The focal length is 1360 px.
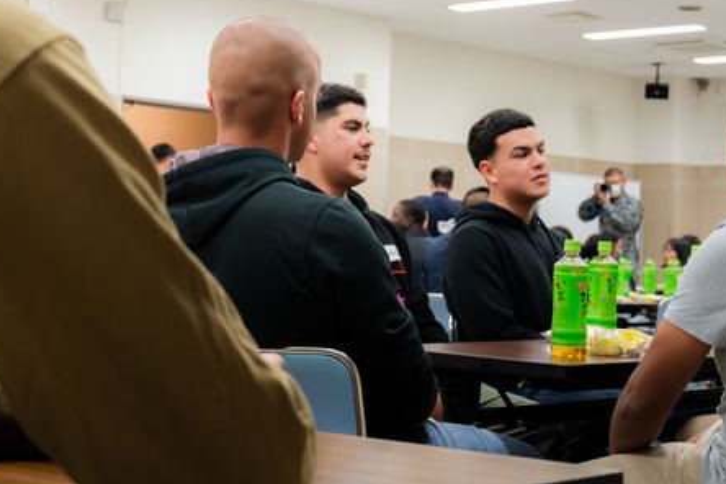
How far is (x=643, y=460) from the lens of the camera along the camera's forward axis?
262 cm

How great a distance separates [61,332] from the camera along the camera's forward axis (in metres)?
0.83

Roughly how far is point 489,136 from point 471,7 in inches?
284

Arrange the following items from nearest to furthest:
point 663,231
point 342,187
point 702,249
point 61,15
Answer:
point 702,249 → point 342,187 → point 61,15 → point 663,231

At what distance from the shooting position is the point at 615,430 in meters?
2.64

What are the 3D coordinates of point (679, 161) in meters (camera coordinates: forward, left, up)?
(16.33, -3.80, 0.97)

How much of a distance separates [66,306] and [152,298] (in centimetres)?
5

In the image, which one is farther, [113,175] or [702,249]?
[702,249]

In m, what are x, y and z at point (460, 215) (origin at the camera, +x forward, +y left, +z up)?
(4.46, -0.32, 0.09)

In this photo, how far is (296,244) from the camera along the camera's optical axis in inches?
95.1

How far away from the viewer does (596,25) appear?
12.3 metres

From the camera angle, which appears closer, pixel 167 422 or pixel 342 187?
pixel 167 422

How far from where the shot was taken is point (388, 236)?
434cm

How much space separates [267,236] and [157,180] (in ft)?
5.04

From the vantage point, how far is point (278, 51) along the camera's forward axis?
2.74 meters

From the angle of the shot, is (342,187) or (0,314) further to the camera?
(342,187)

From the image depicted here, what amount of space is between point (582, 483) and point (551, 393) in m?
2.63

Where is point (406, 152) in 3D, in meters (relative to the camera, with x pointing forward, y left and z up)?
(13.29, -0.42, 0.87)

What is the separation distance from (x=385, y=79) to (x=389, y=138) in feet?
2.56

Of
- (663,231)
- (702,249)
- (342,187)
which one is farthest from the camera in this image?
(663,231)

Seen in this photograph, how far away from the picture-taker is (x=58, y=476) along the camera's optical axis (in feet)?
3.67

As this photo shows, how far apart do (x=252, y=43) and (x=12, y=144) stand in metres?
1.96

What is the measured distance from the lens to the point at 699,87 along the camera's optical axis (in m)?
16.2
